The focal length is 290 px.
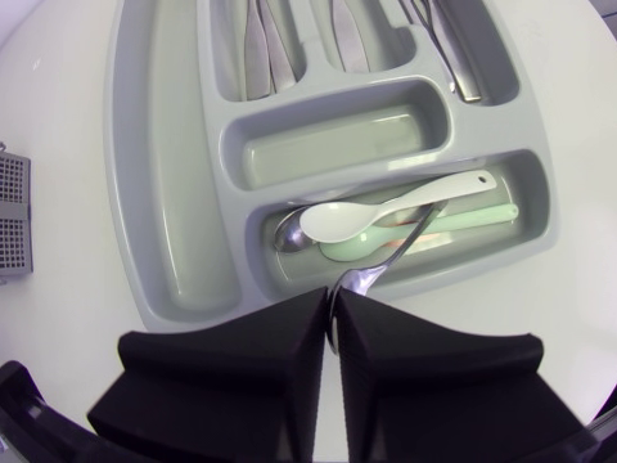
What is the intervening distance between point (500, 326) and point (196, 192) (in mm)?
244

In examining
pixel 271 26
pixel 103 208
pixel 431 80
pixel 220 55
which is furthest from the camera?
pixel 103 208

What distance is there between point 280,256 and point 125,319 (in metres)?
0.16

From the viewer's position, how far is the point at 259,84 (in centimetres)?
18.7

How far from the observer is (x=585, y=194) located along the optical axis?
162mm

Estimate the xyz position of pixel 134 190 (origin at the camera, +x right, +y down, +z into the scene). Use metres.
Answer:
(-0.123, -0.026, 0.178)

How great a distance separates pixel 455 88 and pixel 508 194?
8.5cm

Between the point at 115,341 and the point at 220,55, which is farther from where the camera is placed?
the point at 115,341

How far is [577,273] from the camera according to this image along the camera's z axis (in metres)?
0.16

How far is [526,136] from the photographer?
0.434 ft

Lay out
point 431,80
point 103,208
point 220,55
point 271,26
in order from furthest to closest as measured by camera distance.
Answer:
point 103,208
point 271,26
point 220,55
point 431,80

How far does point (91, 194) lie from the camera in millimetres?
216

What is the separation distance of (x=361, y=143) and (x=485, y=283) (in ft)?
0.42

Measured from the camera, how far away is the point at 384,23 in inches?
6.50

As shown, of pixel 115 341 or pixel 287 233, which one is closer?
pixel 287 233

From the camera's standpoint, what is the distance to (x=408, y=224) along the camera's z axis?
0.17 meters

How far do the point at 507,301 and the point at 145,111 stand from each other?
316mm

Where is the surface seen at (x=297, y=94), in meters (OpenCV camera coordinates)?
(-0.007, -0.073, 0.144)

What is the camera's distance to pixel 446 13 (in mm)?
164

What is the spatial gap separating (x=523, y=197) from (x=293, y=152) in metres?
0.16

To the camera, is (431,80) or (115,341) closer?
(431,80)

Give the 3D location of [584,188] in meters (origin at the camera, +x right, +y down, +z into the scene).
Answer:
(0.231, -0.033, 0.162)

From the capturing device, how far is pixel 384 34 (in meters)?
0.17
